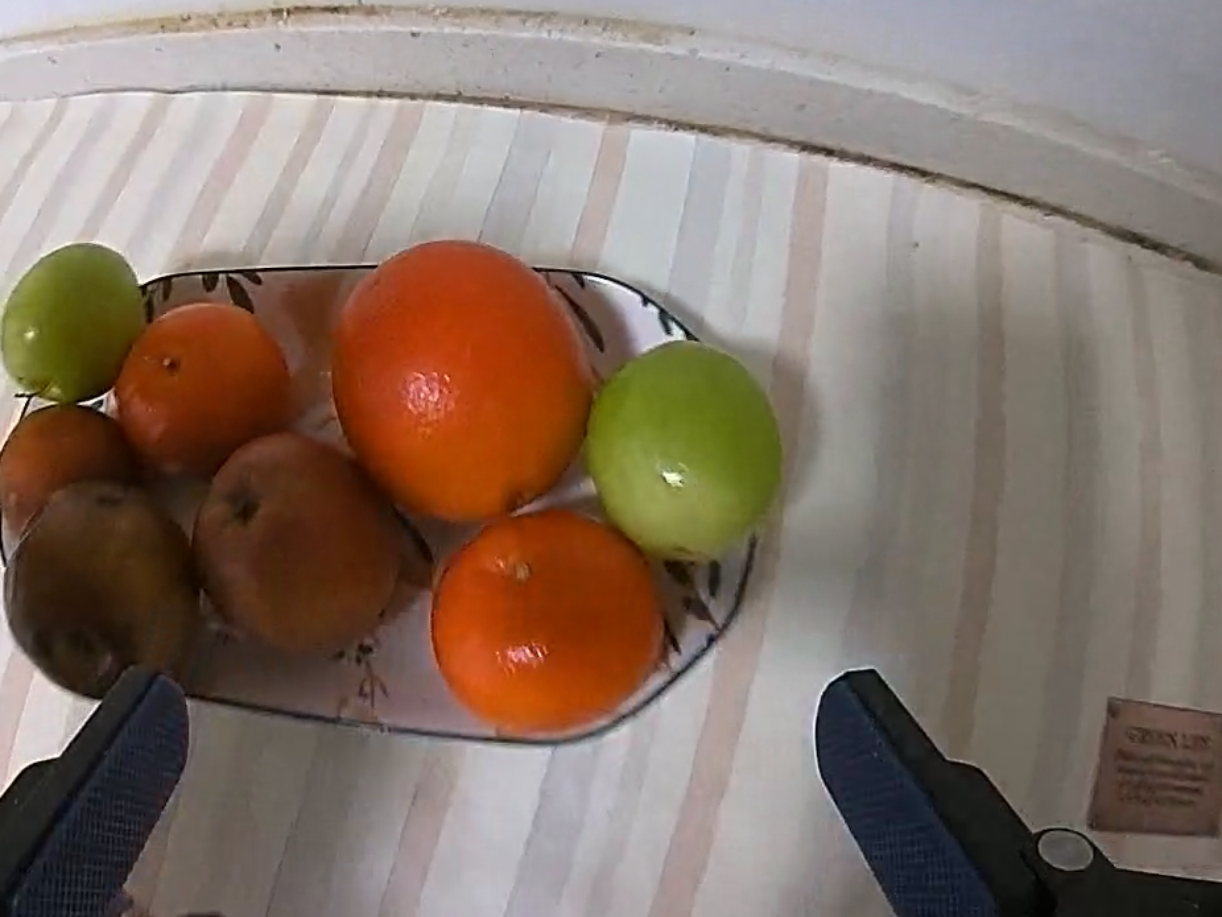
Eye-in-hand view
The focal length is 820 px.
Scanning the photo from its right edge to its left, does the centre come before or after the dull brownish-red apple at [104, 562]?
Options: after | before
before
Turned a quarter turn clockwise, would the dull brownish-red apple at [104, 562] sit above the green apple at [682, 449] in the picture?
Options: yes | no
yes
